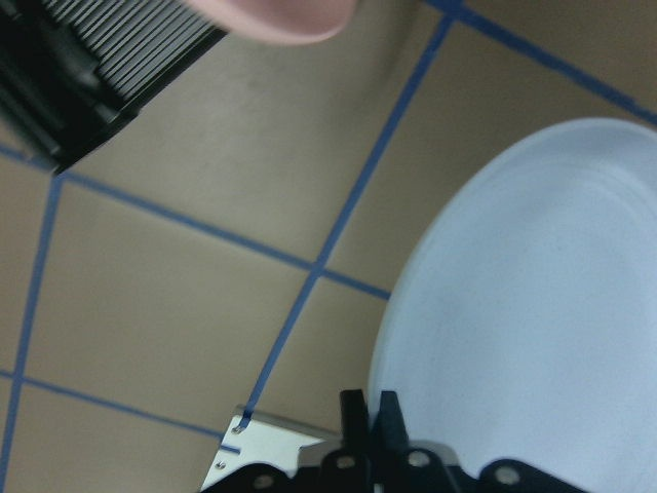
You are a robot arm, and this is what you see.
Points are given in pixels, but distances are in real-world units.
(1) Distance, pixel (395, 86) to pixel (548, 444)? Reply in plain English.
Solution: approx 11.3 inches
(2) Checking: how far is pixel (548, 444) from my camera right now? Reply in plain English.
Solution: Pixel (548, 444) sits about 7.8 inches away.
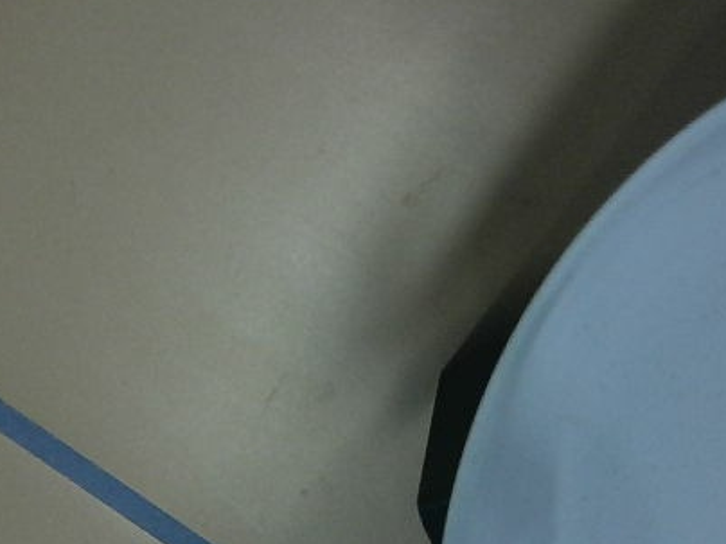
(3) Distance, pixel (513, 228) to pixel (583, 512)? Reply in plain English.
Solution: approx 3.0 inches
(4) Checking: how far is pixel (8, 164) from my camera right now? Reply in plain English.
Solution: Pixel (8, 164) sits about 9.2 inches away.
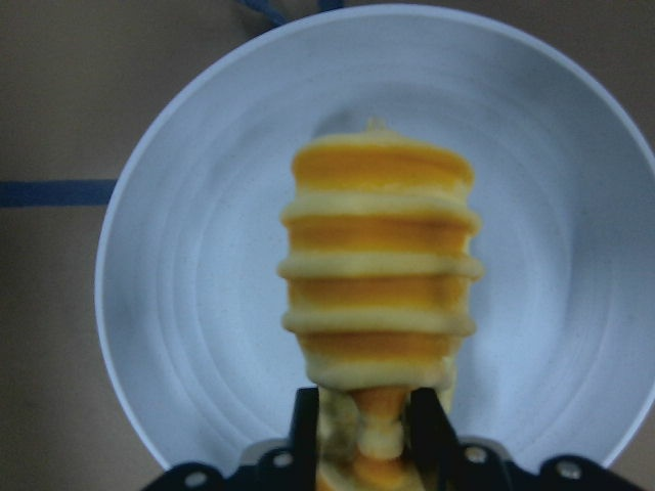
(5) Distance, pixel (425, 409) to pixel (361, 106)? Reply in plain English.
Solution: approx 4.1 inches
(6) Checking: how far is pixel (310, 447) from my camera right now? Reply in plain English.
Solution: Pixel (310, 447) sits about 4.7 inches away.
